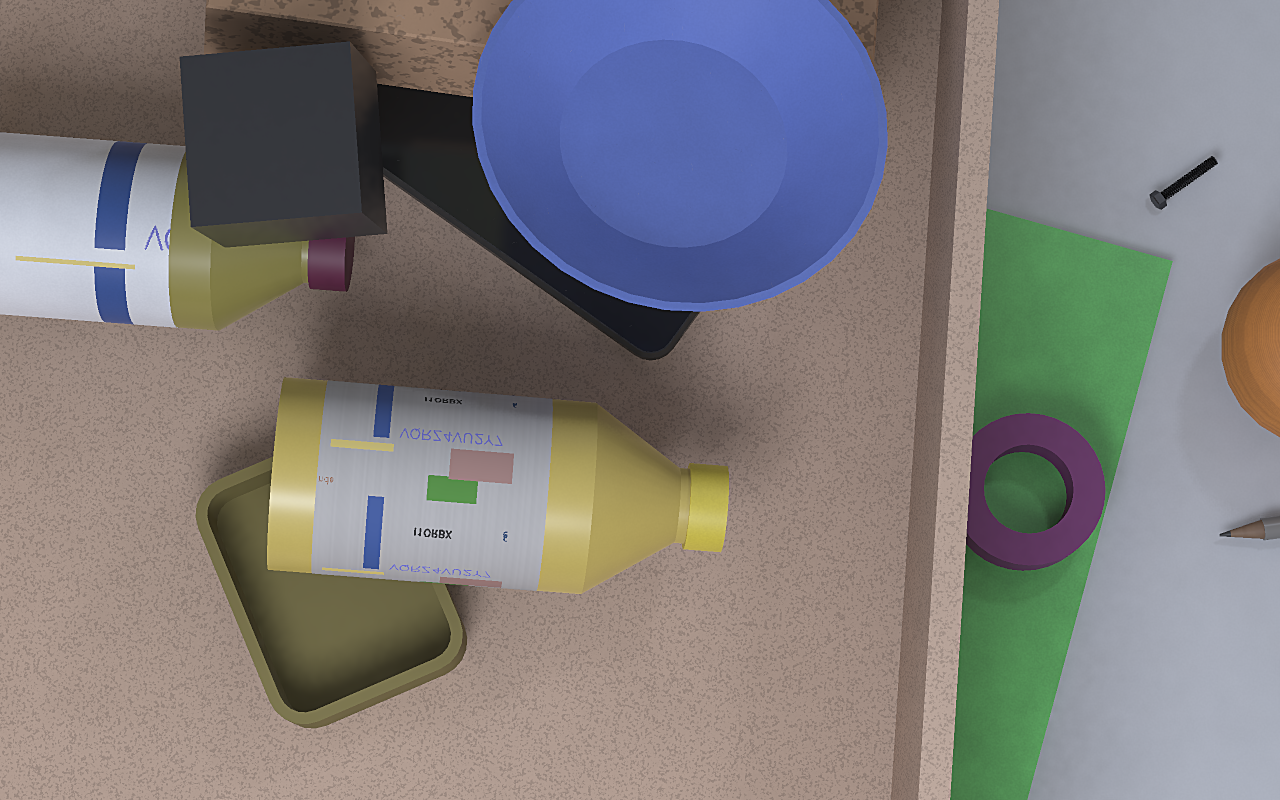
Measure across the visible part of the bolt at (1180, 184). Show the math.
Actual span: about 2.8 cm
Edges: (1153, 203), (1216, 161)
Span in pixels = sqrt((1216 - 1153)^2 + (203 - 161)^2) = 76 px
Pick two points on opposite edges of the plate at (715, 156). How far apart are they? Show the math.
Actual span: about 13.7 cm
Edges: (478, 156), (885, 156)
Span in pixels = 885 - 478 = 407 px
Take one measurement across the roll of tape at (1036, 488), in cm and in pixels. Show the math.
Actual span: about 5.6 cm
Edges: (1032, 569), (1041, 414)
Span in pixels = sqrt((1041 - 1032)^2 + (569 - 414)^2) = 155 px
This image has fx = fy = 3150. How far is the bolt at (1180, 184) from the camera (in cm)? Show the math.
Distance = focal length * actual span / span in pixels = 3150 * 2.8 / 76 = 116.1 cm
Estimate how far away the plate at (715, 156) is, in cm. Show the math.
Distance = focal length * actual span / span in pixels = 3150 * 13.7 / 407 = 106.0 cm
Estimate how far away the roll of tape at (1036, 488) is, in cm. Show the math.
Distance = focal length * actual span / span in pixels = 3150 * 5.6 / 155 = 113.8 cm
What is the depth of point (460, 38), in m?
1.076
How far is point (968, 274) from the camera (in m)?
1.036
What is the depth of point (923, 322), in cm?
114.2
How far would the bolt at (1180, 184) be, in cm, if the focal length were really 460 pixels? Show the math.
Distance = focal length * actual span / span in pixels = 460 * 2.8 / 76 = 16.9 cm
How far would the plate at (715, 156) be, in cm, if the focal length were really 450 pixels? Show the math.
Distance = focal length * actual span / span in pixels = 450 * 13.7 / 407 = 15.1 cm
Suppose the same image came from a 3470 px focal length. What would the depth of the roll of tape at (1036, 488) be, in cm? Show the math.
Distance = focal length * actual span / span in pixels = 3470 * 5.6 / 155 = 125.4 cm
